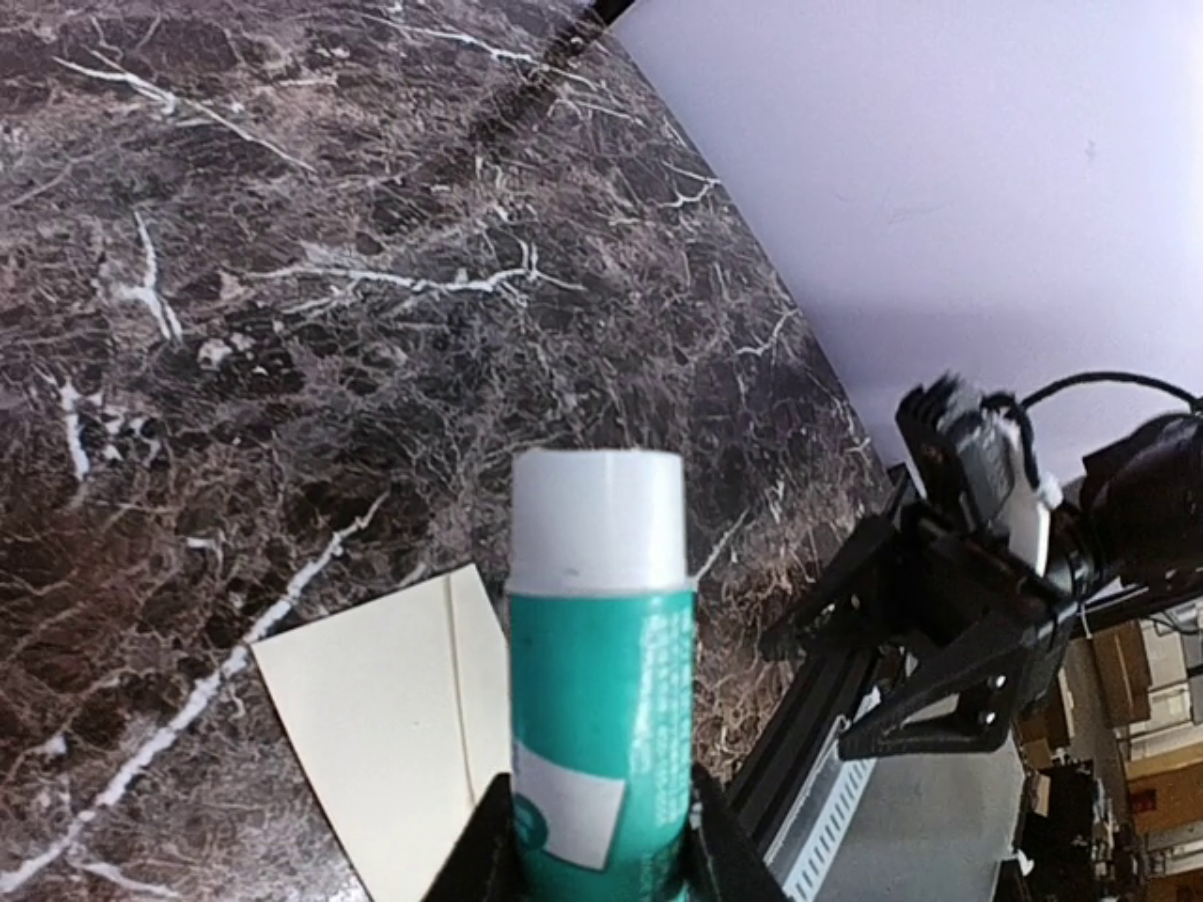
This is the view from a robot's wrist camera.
What's the grasp width for the white cap? Answer: 2.0 cm
I'd like the distance from the camera to the teal glue stick. Answer: 6.9 cm
